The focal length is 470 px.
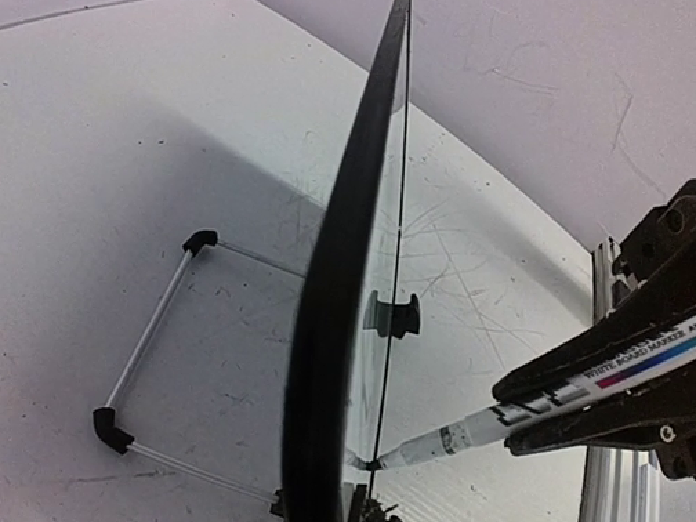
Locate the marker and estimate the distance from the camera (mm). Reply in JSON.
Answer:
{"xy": [598, 376], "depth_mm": 110}

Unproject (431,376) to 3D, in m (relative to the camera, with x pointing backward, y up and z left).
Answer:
(-0.341, -0.086, -0.063)

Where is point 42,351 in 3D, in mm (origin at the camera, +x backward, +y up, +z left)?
(-215, -48, 166)

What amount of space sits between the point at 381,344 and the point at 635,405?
0.239m

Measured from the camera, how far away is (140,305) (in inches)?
10.42

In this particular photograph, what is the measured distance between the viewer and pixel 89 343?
23.3cm

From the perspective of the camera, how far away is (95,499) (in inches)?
7.25

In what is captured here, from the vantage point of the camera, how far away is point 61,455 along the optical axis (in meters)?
0.188

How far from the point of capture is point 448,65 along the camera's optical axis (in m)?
0.654

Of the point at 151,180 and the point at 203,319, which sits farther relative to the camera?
the point at 151,180

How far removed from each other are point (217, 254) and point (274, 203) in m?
0.081

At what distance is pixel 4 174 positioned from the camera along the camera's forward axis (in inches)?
10.58

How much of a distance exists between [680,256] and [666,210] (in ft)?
0.079

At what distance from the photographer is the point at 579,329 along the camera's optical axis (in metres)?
0.494

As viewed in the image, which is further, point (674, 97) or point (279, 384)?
point (674, 97)

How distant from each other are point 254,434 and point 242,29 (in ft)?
1.778

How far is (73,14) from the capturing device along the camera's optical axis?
1.425 ft

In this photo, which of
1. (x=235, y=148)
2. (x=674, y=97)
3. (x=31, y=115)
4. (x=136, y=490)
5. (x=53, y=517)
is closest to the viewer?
(x=53, y=517)
